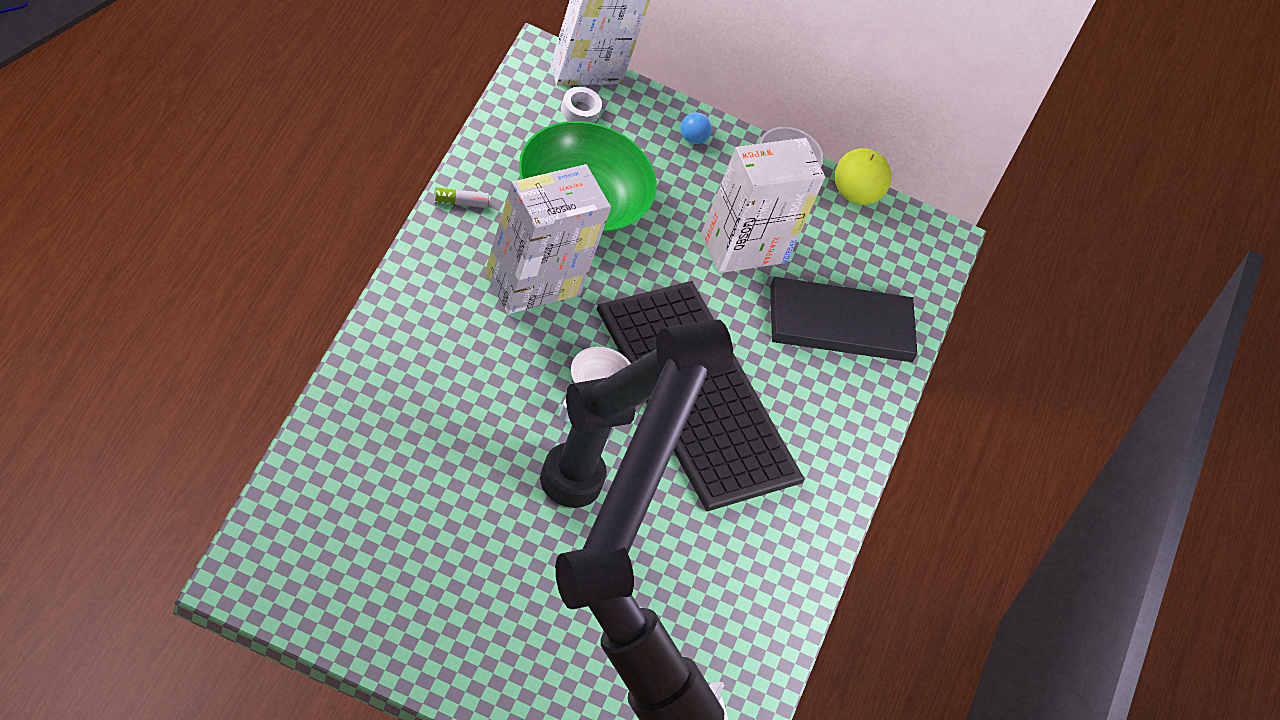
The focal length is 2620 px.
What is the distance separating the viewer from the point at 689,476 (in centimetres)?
302.6

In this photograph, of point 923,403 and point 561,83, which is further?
point 923,403

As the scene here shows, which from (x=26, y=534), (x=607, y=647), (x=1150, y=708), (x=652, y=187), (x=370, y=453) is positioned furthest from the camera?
(x=1150, y=708)

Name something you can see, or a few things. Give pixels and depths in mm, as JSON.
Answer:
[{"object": "keyboard", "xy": [724, 411], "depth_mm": 3079}, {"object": "battery", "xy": [461, 197], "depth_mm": 3178}]

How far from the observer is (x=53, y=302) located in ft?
12.83

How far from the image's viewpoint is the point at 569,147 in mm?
3260

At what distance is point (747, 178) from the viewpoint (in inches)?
122.17

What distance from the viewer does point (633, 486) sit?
2532 millimetres

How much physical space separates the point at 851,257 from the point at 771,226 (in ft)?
0.52

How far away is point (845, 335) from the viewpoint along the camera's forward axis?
3.19 metres

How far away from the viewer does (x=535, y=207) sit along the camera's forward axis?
2.99 metres

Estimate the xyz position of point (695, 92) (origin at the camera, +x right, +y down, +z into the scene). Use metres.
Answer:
(0.082, -0.395, 3.865)

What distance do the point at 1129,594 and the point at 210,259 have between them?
5.430 feet

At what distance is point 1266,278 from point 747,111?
116.2 centimetres

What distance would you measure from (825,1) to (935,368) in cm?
80.9

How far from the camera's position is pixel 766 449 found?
306.1 centimetres

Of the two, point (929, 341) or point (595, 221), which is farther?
point (929, 341)

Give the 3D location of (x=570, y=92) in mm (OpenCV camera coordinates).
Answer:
(-88, -339, 3317)
